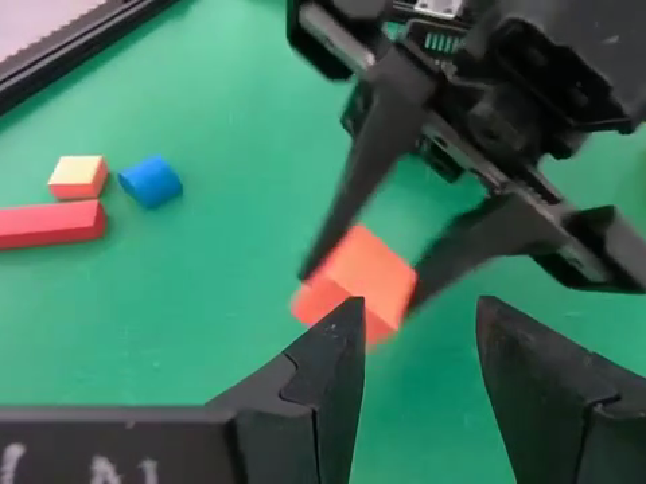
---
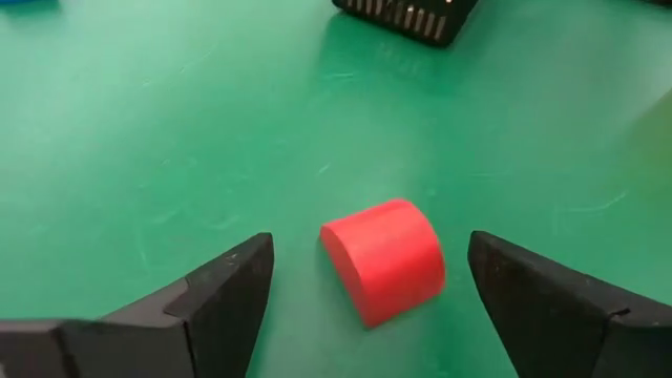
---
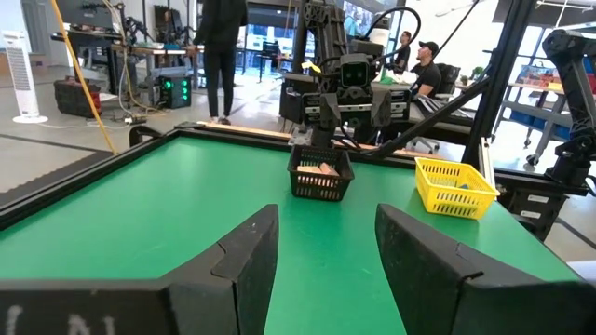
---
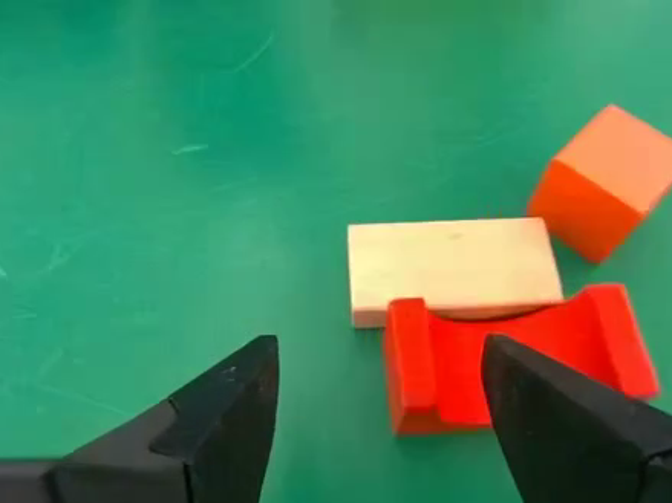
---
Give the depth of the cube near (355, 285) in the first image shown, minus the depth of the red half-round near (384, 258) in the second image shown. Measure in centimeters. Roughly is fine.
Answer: 4 centimeters
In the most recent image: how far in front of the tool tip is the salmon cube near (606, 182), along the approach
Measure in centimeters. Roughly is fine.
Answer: about 4 centimeters
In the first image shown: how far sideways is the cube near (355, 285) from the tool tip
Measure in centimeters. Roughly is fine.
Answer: 2 centimeters left
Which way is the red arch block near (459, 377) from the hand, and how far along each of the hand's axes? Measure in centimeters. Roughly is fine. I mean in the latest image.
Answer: 2 centimeters right / 1 centimeter down / 2 centimeters forward
